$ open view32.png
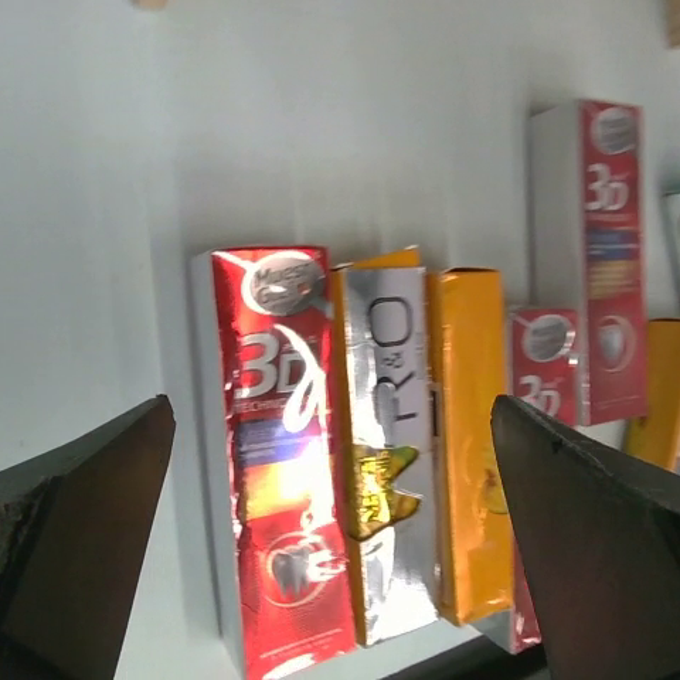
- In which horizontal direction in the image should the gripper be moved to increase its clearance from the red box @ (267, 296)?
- right
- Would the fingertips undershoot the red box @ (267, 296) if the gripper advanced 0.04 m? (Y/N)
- Y
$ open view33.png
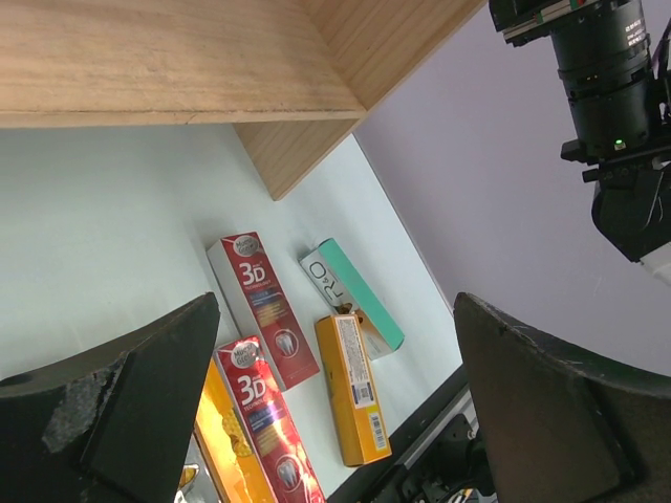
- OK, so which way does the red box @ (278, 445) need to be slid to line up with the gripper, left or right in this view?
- right
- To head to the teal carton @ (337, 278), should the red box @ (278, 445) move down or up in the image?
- up
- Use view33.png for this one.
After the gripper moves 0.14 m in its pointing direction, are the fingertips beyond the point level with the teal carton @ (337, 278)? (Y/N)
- N
